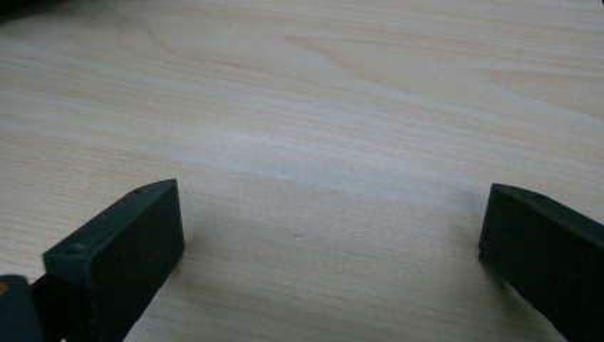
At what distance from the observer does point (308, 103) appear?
13.3 cm

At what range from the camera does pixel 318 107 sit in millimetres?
133
